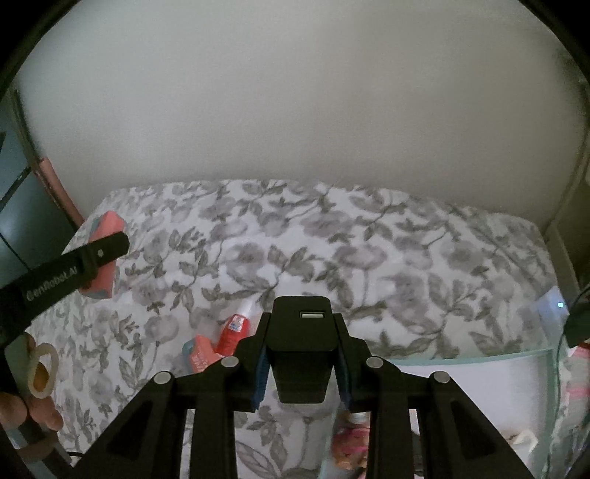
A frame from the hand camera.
Q: i need the depth for the surface at (313, 277)
(Unit: millimeters)
A: 275 mm
Q: i need the depth for the surface at (457, 371)
(Unit: millimeters)
A: 177 mm
Q: i need the depth for the surface at (228, 329)
(Unit: millimeters)
A: 233 mm
Q: i need the depth for the surface at (366, 229)
(Unit: millimeters)
A: 316 mm
Q: i need the depth for the surface at (366, 395)
(Unit: millimeters)
A: 64 mm
